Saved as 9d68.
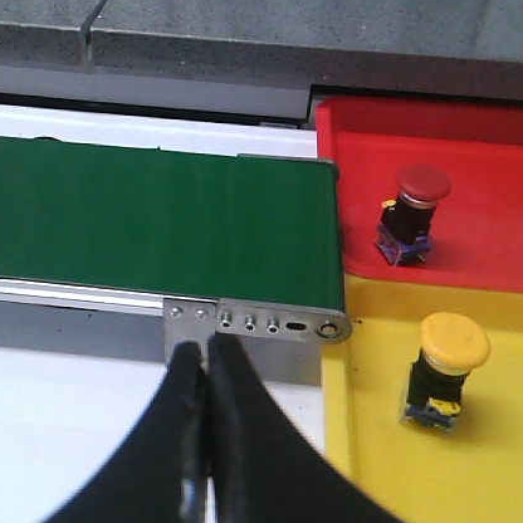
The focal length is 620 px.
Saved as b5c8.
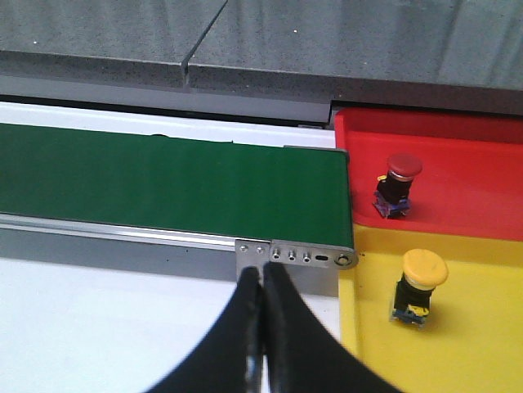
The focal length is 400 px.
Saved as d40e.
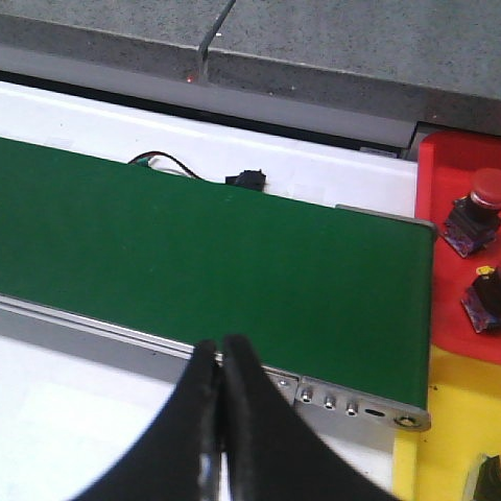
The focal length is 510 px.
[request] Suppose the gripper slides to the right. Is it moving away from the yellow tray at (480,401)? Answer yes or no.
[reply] no
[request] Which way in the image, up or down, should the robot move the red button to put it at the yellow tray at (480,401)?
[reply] down
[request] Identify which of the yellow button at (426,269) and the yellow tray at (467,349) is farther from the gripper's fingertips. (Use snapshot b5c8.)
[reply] the yellow tray
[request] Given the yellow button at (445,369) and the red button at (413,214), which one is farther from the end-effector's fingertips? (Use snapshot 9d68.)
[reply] the red button
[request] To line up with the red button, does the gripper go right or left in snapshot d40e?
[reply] right
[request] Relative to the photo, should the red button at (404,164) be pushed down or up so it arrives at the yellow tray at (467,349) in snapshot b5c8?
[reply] down
